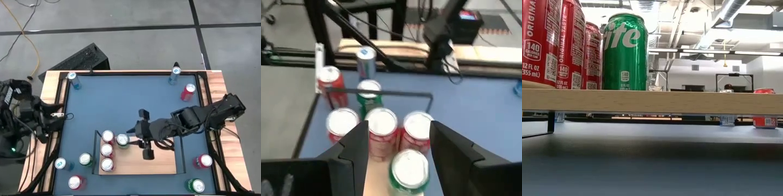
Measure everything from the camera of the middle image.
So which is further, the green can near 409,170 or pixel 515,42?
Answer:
pixel 515,42
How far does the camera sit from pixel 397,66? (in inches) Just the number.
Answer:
23.3
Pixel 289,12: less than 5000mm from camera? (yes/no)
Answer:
yes
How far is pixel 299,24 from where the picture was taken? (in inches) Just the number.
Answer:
83.8
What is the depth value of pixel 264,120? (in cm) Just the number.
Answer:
134.9
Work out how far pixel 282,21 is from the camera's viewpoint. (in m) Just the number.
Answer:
2.155
